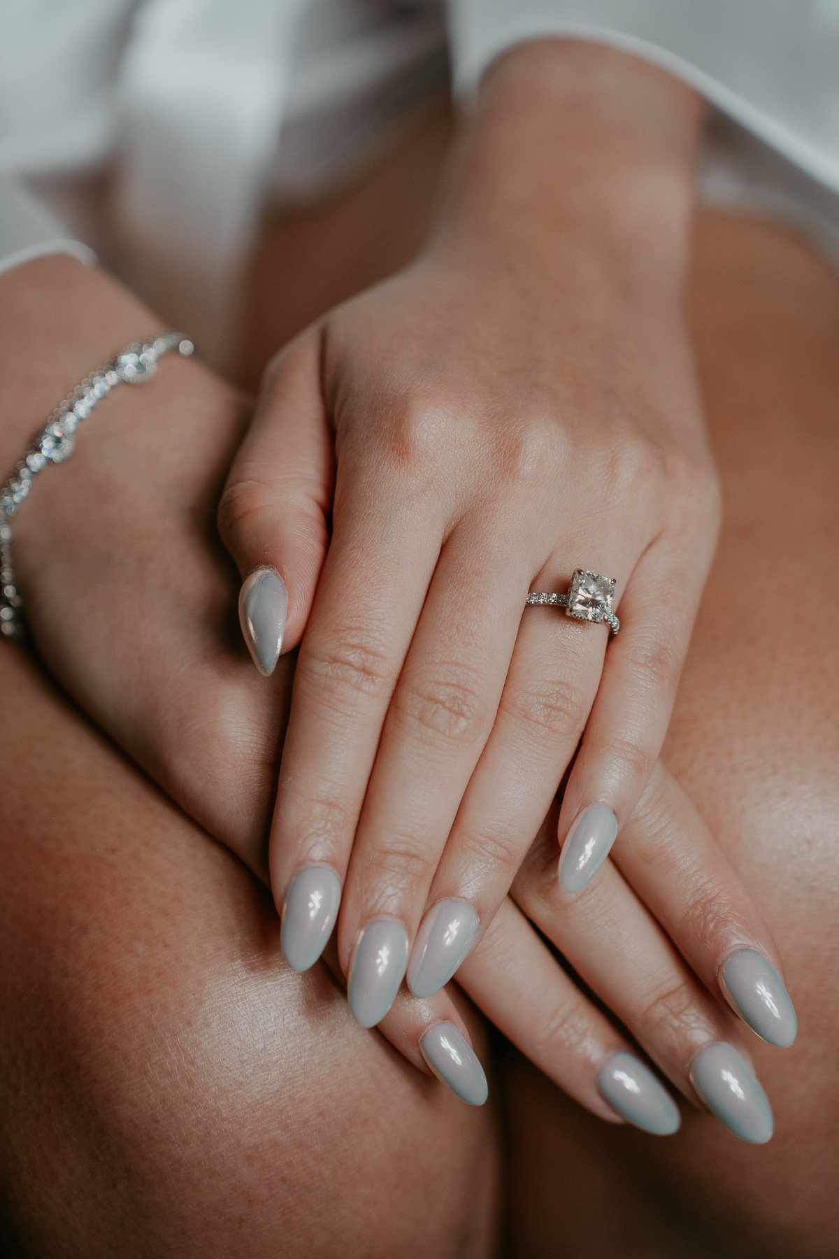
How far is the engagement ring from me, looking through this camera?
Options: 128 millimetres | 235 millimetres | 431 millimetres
235 millimetres
